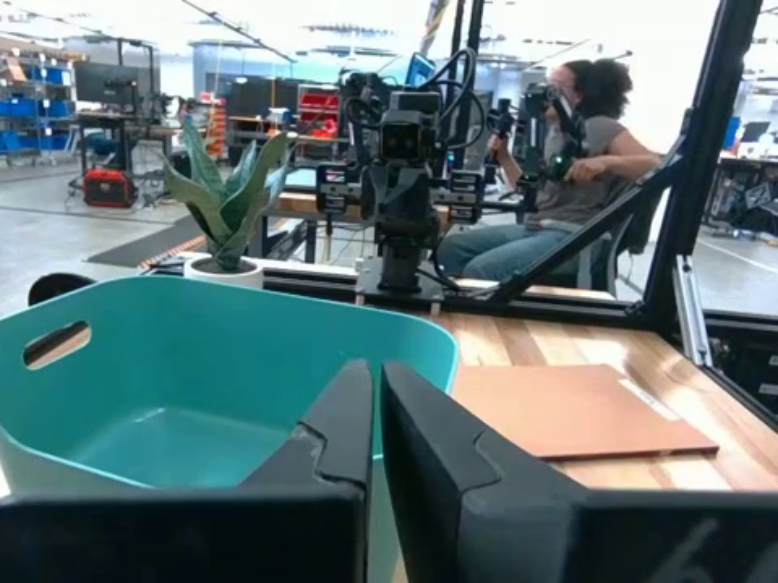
You're trying to reach the bin @ 166,407. Move left or right? Answer in a sentence. -> It's left for the bin @ 166,407.
Would you say the end effector should go up or down, in its camera view, to point directly at the bin @ 166,407? Answer in a sentence. -> Nudge it down.
Depth estimate for the bin @ 166,407, please. A rough figure will do. Answer in a sentence. -> That's 46 cm.
